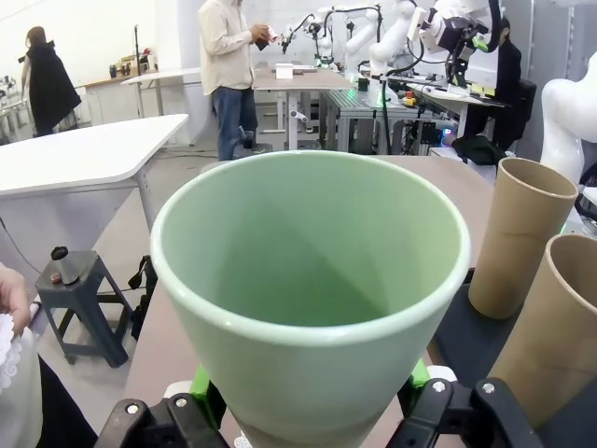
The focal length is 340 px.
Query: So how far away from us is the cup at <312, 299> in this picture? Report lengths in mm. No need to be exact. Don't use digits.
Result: One hundred thirty-seven millimetres
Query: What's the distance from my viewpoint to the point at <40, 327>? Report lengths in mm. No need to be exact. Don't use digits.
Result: One thousand three hundred ten millimetres
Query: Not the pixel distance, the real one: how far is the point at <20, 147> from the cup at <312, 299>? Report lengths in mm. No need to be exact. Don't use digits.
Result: One thousand five hundred eleven millimetres
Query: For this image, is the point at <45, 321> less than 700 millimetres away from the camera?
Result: No
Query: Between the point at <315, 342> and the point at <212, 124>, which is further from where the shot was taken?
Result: The point at <212, 124>
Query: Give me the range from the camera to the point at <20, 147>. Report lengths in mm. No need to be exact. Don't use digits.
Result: One thousand forty-one millimetres
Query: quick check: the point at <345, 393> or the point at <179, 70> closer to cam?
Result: The point at <345, 393>
